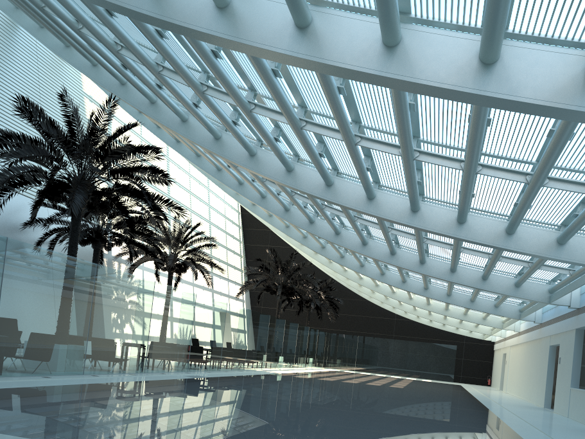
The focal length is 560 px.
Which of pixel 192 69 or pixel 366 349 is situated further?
pixel 366 349

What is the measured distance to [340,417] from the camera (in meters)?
9.97

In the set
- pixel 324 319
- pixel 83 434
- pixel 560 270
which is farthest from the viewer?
pixel 324 319

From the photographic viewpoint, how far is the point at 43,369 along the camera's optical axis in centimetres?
1147

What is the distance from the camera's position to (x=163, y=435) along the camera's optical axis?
20.5 ft

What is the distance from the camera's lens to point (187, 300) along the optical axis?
1800 centimetres

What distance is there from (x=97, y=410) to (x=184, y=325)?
1017 cm

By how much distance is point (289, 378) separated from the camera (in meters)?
21.4

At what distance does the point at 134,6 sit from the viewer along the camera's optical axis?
6.89 meters

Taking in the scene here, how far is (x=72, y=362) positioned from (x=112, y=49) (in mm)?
6620

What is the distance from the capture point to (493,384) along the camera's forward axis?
3721 cm

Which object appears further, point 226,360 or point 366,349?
point 366,349

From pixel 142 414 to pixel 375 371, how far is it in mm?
33786

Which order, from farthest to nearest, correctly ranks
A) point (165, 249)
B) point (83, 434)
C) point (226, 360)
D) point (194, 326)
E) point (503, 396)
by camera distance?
1. point (165, 249)
2. point (503, 396)
3. point (226, 360)
4. point (194, 326)
5. point (83, 434)

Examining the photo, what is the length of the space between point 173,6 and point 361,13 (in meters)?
2.08

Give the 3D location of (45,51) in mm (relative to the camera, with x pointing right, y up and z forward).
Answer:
(-10087, 6711, 24844)

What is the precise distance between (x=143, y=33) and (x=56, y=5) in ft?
9.96

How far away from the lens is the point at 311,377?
80.0 feet

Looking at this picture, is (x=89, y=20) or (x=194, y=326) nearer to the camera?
(x=89, y=20)

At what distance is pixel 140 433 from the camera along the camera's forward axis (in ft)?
20.4

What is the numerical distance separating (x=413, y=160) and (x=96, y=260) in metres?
14.9

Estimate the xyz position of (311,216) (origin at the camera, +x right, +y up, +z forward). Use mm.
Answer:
(615, 79, 18239)

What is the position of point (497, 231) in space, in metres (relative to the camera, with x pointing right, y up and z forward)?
(4.07, -0.25, 11.23)
